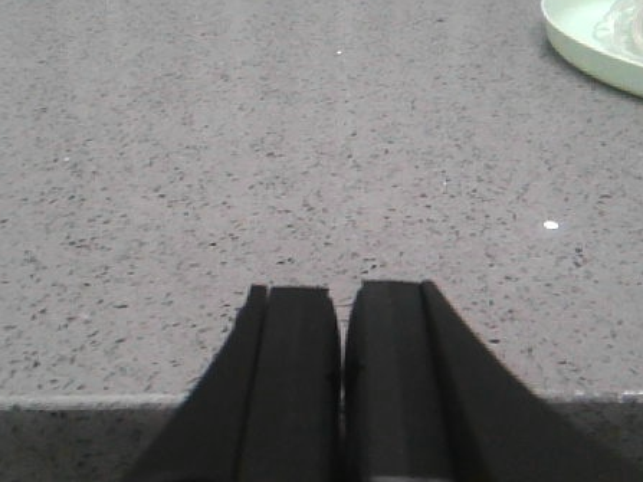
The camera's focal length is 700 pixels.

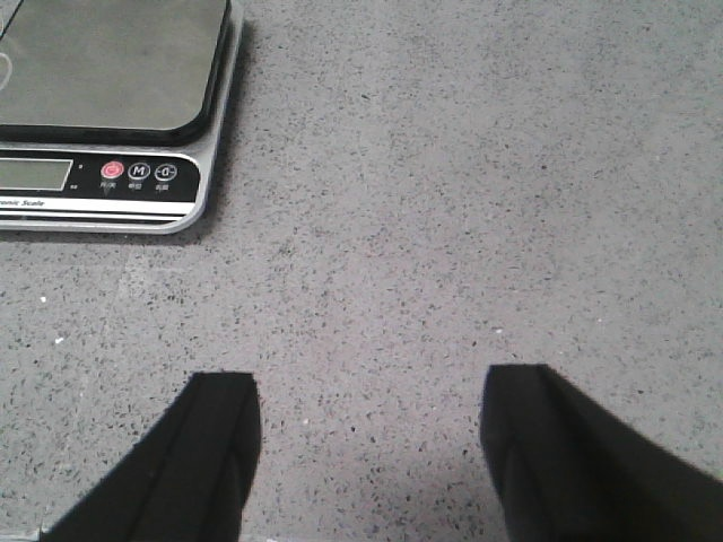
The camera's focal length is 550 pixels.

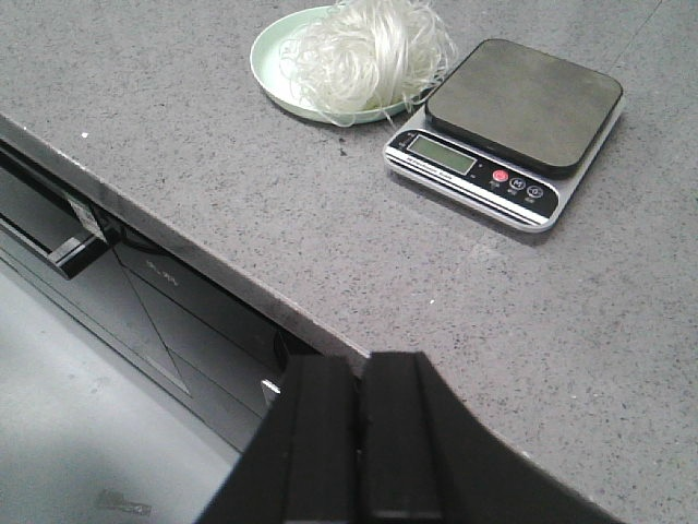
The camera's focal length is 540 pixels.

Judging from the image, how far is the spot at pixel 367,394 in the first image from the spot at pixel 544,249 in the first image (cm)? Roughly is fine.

17 cm

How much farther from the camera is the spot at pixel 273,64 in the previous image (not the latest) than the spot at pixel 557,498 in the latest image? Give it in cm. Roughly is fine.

32 cm

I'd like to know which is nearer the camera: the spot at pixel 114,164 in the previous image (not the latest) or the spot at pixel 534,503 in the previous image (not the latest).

The spot at pixel 534,503 in the previous image (not the latest)

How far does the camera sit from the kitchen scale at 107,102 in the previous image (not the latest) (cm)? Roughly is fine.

32 cm

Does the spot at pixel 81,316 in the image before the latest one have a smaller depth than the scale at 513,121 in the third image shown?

Yep

